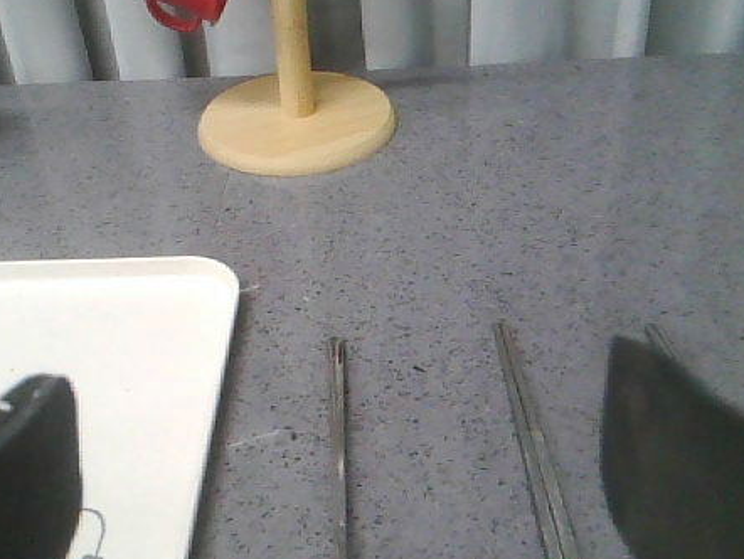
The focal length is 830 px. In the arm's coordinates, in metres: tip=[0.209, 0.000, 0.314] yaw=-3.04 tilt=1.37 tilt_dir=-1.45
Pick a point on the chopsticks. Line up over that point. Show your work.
Chopsticks: at (537, 482)
Where the gripper would land: below the picture
Error right in the picture: about 0.062 m
Error up in the picture: about 0.154 m
Picture right, in the arm's axes = (cos(yaw), sin(yaw)) = (cos(-3.04), sin(-3.04)) = (-0.995, -0.101)
Picture up, in the arm's axes = (-sin(yaw), cos(yaw)) = (0.101, -0.995)
Move = error right * picture right + error up * picture up = 0.062 * (-0.995, -0.101) + 0.154 * (0.101, -0.995) = (-0.046, -0.159) m
Goal = tip + move = (0.209, 0.000) + (-0.046, -0.159) = (0.163, -0.159) m
Length of the move = sqrt((-0.046)^2 + (-0.159)^2) = 0.166 m
Lined up already (within 0.02 m)? 0.166 >= 0.02, so no
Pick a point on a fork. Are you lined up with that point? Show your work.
Fork: at (339, 490)
Where the gripper would land: below the picture
Error right in the picture: about -0.023 m
Error up in the picture: about 0.152 m
Picture right, in the arm's axes = (cos(yaw), sin(yaw)) = (cos(-3.04), sin(-3.04)) = (-0.995, -0.101)
Picture up, in the arm's axes = (-sin(yaw), cos(yaw)) = (0.101, -0.995)
Move = error right * picture right + error up * picture up = -0.023 * (-0.995, -0.101) + 0.152 * (0.101, -0.995) = (0.038, -0.149) m
Goal = tip + move = (0.209, 0.000) + (0.038, -0.149) = (0.247, -0.149) m
Length of the move = sqrt(0.038^2 + (-0.149)^2) = 0.154 m
Lined up (within 0.02 m)? 0.154 >= 0.02, so no
